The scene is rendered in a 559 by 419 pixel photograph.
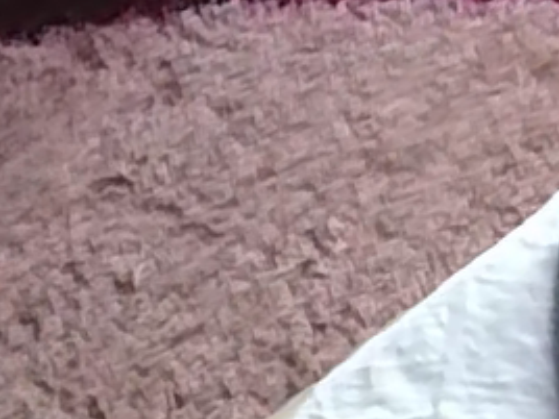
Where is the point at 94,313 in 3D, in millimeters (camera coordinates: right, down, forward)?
(-195, 110, 1272)

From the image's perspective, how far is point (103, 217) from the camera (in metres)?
1.354

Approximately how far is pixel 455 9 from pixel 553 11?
5.14 inches

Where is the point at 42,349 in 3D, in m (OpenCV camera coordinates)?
(-0.244, 0.144, 1.240)

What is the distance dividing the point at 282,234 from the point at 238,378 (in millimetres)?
197

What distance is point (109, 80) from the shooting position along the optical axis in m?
1.484

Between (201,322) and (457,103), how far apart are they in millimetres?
449

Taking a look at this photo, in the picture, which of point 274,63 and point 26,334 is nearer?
point 26,334

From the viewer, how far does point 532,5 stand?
1.641 meters

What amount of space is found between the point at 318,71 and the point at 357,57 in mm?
58

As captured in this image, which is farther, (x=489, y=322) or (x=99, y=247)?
(x=99, y=247)

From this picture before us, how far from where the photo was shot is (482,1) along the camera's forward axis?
5.396 ft

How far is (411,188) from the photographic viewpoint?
4.611 ft

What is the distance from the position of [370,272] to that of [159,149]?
0.294 meters

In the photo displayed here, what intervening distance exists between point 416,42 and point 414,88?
3.50 inches

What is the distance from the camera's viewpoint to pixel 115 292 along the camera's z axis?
4.236 feet

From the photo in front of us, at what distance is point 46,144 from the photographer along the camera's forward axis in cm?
140.1

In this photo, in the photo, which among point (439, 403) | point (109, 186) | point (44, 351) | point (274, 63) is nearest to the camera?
point (439, 403)

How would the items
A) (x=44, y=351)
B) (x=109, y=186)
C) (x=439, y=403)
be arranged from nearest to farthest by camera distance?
1. (x=439, y=403)
2. (x=44, y=351)
3. (x=109, y=186)

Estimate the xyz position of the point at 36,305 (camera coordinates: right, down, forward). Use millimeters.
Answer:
(-256, 101, 1271)

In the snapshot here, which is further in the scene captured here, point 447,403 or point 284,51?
point 284,51

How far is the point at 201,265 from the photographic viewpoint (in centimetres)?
132.0

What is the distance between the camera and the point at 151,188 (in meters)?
1.382
